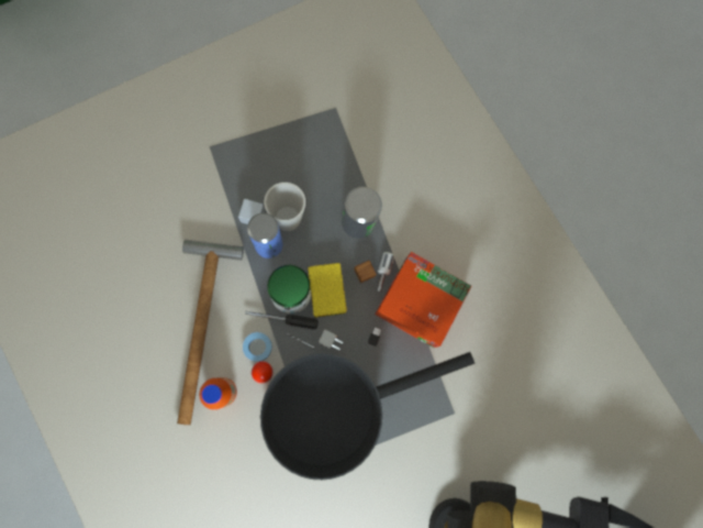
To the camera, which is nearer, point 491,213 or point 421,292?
point 421,292

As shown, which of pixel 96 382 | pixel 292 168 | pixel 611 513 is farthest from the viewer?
pixel 292 168

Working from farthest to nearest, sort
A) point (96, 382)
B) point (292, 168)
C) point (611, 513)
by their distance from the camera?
point (292, 168) > point (96, 382) > point (611, 513)

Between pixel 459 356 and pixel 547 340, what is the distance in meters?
0.256

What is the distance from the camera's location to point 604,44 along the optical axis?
7.038 feet

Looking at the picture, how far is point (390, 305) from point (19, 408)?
4.603 feet

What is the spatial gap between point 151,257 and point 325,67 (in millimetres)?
525

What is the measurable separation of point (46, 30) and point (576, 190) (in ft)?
6.646

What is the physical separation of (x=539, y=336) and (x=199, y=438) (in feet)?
2.186

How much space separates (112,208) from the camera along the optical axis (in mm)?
1052

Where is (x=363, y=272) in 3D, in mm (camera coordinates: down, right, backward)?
(15, 22, -1028)

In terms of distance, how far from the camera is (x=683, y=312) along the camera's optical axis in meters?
1.950

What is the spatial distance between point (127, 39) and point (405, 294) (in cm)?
162.9

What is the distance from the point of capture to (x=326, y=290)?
1.018m

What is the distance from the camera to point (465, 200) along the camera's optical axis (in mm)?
1105

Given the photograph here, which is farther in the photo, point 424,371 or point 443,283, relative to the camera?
point 443,283

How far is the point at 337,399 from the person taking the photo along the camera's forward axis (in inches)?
39.57

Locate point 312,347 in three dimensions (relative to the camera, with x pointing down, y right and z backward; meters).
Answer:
(0.155, -0.073, -1.020)

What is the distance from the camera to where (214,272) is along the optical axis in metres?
1.020

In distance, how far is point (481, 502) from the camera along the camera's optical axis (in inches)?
34.15

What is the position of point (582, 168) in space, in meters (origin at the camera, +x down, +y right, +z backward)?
(-0.353, 0.860, -2.033)

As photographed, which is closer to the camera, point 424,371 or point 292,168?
point 424,371

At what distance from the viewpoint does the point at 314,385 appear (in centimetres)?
100.7
